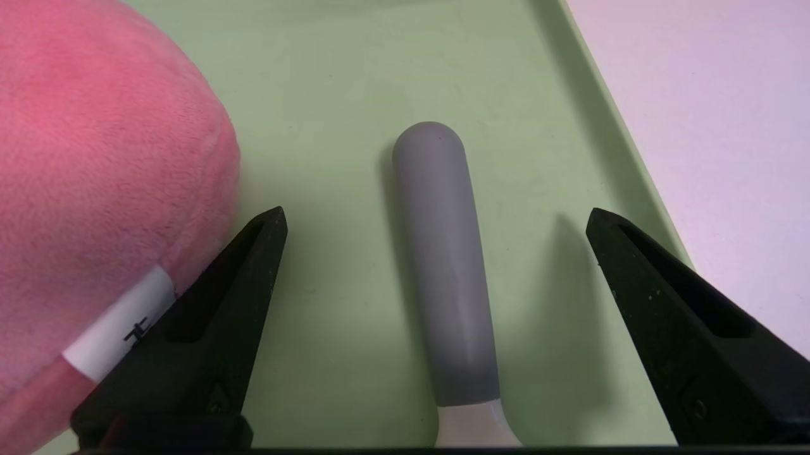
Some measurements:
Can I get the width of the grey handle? Approximately 0.022 m
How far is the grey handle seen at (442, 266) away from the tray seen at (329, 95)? Approximately 0.085 m
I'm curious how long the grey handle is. Approximately 0.084 m
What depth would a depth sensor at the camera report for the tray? Approximately 0.158 m
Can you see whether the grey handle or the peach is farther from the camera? The grey handle
